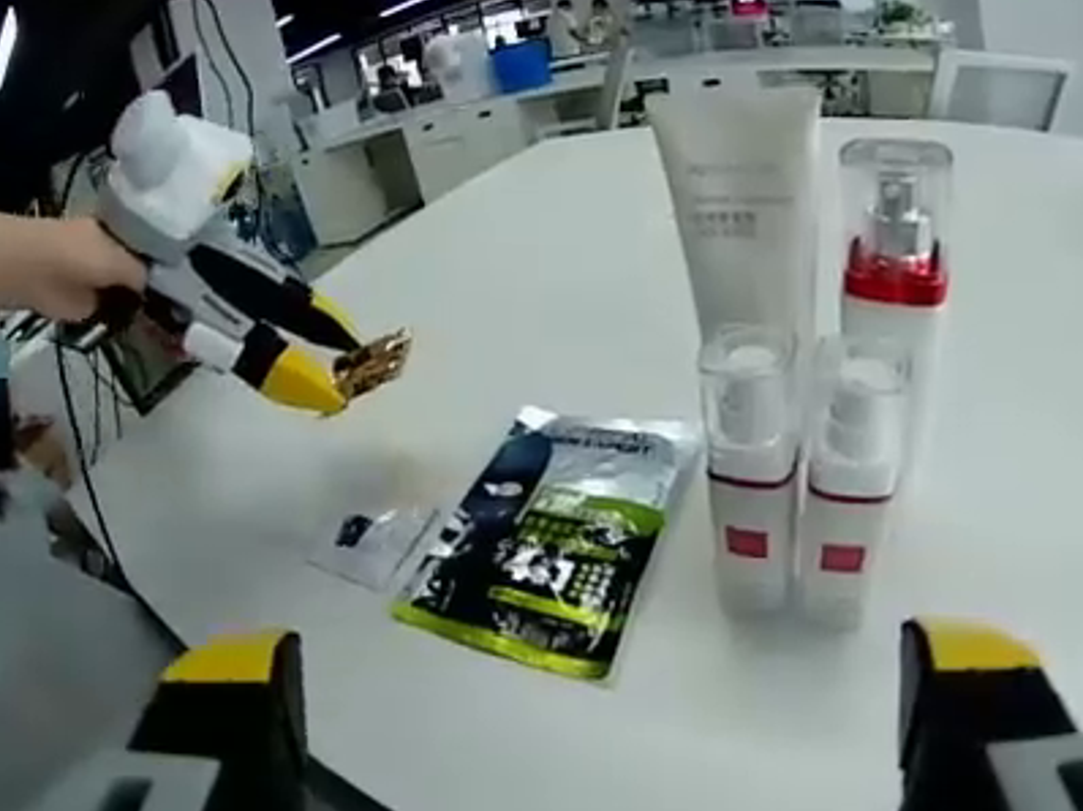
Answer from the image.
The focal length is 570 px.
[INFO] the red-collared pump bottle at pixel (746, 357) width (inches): 1.1
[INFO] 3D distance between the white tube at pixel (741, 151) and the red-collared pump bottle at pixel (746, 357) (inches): 2.8
